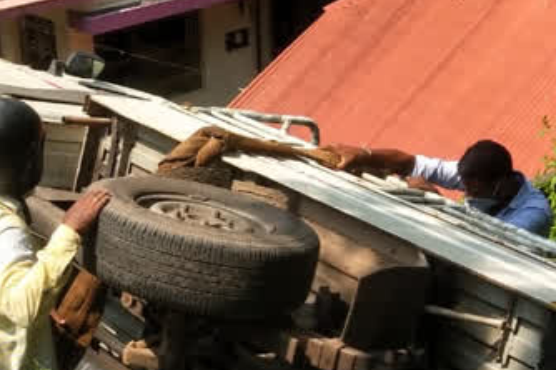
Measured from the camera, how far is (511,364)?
4170 mm

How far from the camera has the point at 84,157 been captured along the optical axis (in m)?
6.02

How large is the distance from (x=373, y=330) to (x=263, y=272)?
21.6 inches

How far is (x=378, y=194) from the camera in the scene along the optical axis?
523 centimetres

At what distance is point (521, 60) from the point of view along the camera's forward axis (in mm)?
11183

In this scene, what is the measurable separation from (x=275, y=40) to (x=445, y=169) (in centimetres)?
1197

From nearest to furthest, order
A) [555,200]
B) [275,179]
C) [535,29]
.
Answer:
[275,179]
[555,200]
[535,29]

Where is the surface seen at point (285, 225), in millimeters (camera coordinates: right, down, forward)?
(25, 142, 4159)

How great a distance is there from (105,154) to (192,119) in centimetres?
55

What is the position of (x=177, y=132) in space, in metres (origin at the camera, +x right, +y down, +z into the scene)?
(-0.46, -0.24, 5.43)

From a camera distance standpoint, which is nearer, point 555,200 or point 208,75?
point 555,200

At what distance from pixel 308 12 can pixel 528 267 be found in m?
15.0

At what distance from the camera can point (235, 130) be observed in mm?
5737

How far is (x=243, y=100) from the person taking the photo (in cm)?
1243

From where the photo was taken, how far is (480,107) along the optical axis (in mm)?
10860

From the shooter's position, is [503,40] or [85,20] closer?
[503,40]

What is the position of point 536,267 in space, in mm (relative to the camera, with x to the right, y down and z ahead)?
(939, 299, 4404)

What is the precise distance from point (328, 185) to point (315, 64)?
7463 mm

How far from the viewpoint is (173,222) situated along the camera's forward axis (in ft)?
13.1

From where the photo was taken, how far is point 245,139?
17.4 ft

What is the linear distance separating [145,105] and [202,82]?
37.8 ft

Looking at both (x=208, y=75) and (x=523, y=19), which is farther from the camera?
(x=208, y=75)

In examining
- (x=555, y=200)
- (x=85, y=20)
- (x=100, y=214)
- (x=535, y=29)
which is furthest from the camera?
(x=85, y=20)
